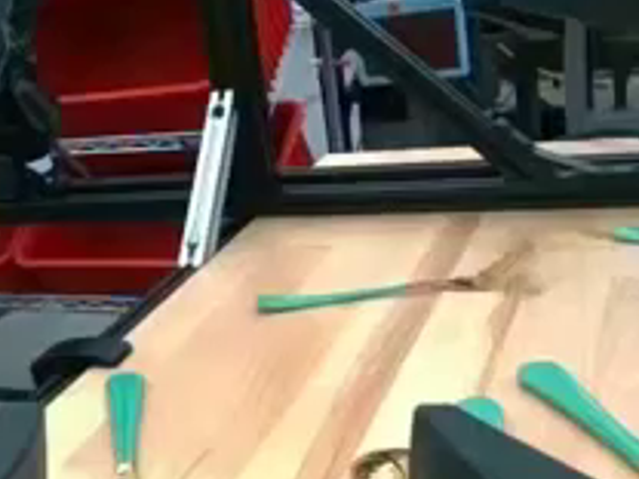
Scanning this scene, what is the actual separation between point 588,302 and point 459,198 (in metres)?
0.204

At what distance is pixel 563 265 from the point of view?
663 mm

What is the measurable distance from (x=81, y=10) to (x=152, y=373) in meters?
1.555

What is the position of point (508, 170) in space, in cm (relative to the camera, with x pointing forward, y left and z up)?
(78.1, -13.6, 5.1)

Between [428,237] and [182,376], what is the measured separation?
24.9cm

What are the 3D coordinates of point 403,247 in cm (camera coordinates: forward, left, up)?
(72.9, -5.6, -0.6)

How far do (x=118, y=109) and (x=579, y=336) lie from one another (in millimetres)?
1493

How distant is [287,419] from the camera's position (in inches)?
19.85

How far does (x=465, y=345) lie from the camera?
568mm

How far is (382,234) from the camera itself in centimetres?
76.6

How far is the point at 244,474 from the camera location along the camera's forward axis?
0.459 meters

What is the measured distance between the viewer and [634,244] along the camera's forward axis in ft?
2.248

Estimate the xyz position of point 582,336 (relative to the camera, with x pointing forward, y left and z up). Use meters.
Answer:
(0.562, -0.136, -0.052)

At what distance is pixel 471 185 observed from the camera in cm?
79.0

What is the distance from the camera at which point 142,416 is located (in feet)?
1.715

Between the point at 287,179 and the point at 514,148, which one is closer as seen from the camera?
the point at 514,148

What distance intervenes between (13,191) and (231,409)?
0.505 metres

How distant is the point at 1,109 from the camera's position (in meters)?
0.829

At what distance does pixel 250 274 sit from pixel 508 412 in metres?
0.272
